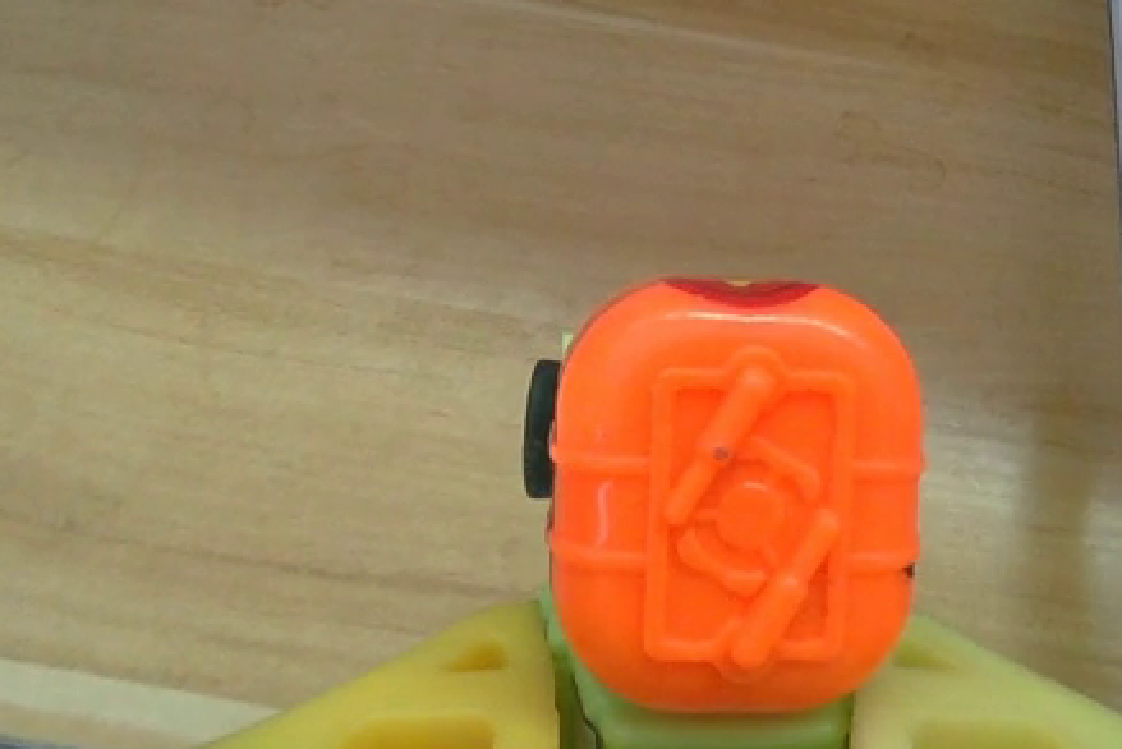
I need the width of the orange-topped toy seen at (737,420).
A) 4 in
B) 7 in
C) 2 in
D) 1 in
D
